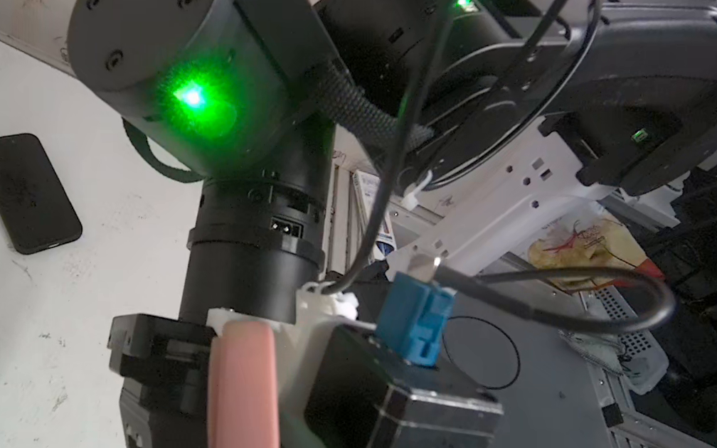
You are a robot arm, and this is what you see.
The nearer to the camera, of pixel (582, 47) and pixel (213, 142), is pixel (213, 142).
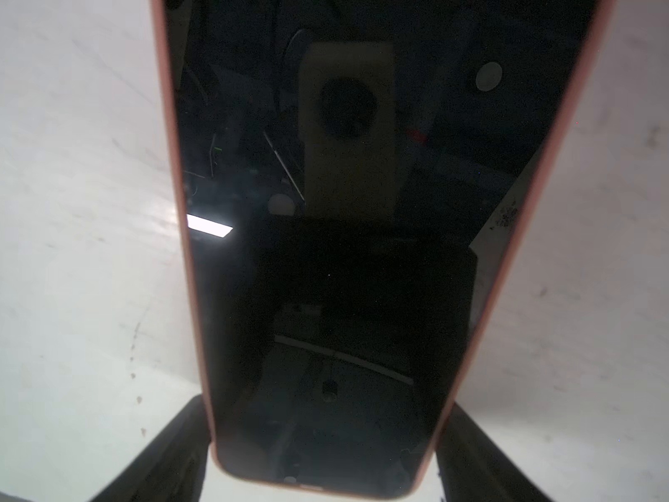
The nearer to the camera, of pixel (587, 217) and pixel (218, 450), is pixel (587, 217).
